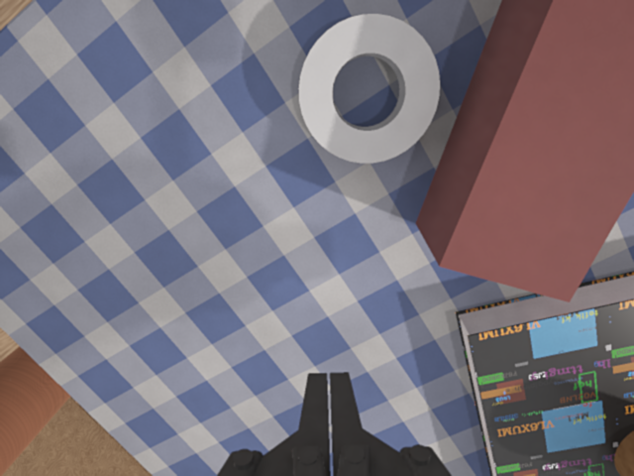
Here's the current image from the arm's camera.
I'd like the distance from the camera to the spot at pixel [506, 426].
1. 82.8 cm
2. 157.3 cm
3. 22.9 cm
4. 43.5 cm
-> 3. 22.9 cm
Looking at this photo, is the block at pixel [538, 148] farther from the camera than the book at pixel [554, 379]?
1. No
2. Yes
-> 1. No
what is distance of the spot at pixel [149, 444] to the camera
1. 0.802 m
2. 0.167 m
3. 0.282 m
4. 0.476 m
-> 3. 0.282 m
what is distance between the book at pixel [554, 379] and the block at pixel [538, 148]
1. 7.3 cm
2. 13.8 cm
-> 2. 13.8 cm
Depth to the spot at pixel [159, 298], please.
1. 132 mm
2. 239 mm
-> 2. 239 mm
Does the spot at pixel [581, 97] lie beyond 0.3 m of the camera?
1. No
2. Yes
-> 1. No
